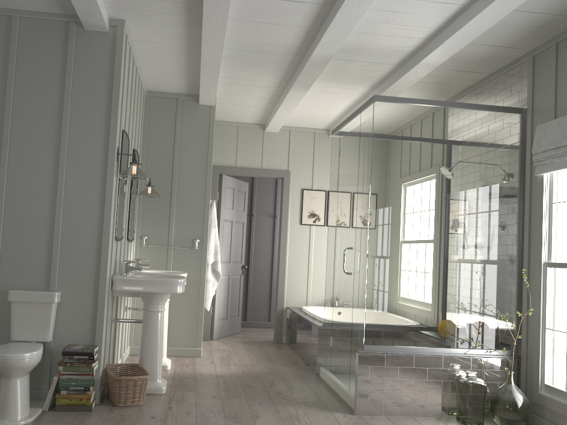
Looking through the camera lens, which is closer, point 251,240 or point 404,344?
point 404,344

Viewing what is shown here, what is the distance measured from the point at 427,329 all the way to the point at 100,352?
7.84 feet

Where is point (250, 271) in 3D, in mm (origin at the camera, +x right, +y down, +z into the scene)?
(-506, 894, 7981)

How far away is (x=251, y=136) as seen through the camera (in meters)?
6.81

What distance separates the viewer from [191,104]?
5.68 m

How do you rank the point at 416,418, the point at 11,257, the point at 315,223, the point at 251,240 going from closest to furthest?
1. the point at 11,257
2. the point at 416,418
3. the point at 315,223
4. the point at 251,240

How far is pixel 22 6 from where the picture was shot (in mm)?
3679

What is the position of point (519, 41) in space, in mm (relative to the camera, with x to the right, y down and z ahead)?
(1731, -1253, 4030)

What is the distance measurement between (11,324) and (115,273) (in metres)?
0.86

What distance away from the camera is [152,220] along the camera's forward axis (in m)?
5.53

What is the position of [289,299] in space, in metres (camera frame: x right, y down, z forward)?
(0.07, 1.10, 6.75)

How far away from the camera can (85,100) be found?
379 cm

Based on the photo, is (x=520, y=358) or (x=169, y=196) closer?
(x=520, y=358)

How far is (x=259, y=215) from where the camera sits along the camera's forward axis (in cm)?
808

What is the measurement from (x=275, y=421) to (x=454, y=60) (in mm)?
3144

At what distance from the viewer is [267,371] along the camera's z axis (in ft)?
16.6

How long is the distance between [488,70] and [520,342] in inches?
88.8

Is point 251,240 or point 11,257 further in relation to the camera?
point 251,240

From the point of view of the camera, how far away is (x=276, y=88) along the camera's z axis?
17.5 ft

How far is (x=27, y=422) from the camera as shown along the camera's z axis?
3.17m

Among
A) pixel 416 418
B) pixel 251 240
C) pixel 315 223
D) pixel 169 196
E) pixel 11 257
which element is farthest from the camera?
pixel 251 240

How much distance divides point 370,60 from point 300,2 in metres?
1.17

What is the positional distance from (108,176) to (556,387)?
11.2 feet
